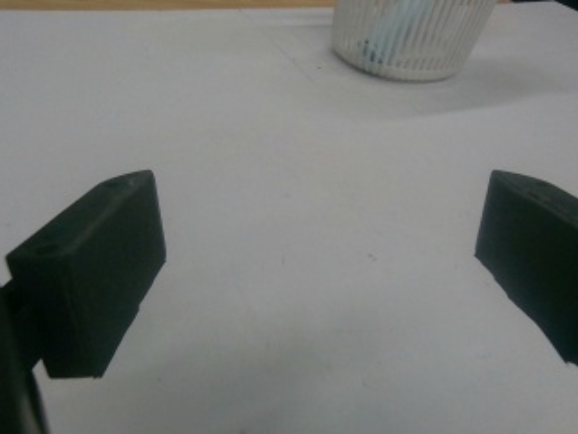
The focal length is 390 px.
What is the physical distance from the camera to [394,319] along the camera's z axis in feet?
0.54

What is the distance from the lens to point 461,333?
16.3cm

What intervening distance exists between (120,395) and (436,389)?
0.368ft

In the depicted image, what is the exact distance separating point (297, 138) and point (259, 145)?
2.6 cm

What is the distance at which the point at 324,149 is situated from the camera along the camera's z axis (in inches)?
9.65

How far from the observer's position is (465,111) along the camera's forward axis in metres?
0.31

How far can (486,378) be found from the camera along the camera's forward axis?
0.15 metres

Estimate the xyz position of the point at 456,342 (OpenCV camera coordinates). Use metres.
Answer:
(0.069, 0.052, 0.160)

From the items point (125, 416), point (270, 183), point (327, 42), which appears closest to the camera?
point (125, 416)

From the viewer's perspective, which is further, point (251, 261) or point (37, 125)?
point (37, 125)

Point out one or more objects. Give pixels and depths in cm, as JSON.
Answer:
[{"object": "basket", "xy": [410, 35], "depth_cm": 29.6}]

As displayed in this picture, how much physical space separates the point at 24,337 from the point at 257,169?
16.7 cm

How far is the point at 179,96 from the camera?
0.872ft

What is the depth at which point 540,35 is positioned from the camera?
48.8cm

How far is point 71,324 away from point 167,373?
79 millimetres

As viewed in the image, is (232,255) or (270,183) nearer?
(232,255)

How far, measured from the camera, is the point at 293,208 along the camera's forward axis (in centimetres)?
20.4

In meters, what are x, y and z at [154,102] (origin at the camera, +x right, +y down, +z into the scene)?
(-0.088, -0.075, 0.258)
